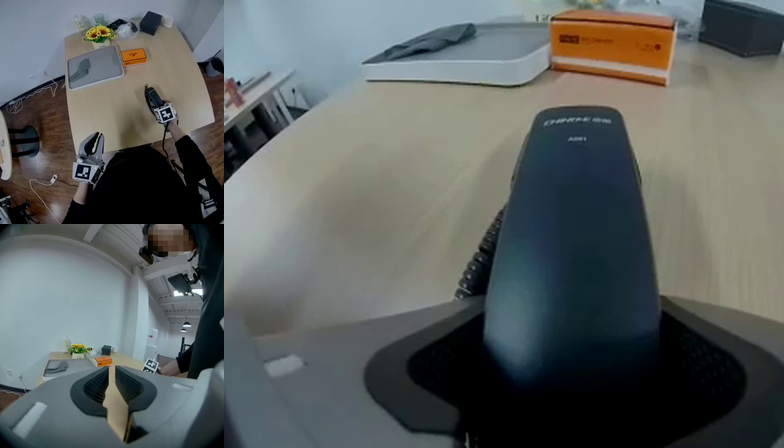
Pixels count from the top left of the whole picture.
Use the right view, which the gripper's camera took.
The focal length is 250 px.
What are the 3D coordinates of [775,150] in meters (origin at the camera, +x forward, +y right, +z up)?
(0.128, 0.237, 0.057)

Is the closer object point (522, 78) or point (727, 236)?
point (727, 236)

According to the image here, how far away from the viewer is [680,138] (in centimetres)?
16.8

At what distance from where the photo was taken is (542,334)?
89 mm

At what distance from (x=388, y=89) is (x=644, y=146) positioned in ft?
1.352

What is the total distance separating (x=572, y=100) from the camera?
237 mm

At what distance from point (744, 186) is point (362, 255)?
0.917 ft

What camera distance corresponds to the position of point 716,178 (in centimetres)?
13.4

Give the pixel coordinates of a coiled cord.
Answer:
[482,250]

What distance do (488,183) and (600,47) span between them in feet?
0.722

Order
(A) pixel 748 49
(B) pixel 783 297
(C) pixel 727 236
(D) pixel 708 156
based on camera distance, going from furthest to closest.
(A) pixel 748 49 → (D) pixel 708 156 → (C) pixel 727 236 → (B) pixel 783 297

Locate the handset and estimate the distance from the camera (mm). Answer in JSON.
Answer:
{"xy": [578, 222], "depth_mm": 100}

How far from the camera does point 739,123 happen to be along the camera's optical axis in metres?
0.160

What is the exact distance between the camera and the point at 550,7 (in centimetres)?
37.9

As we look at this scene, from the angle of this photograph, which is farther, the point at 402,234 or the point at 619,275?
the point at 402,234

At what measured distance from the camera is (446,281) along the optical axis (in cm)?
14.8

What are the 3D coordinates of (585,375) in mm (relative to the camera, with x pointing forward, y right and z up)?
(83, 26, -56)

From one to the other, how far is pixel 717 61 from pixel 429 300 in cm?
50.9

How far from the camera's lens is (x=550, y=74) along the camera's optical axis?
0.948ft
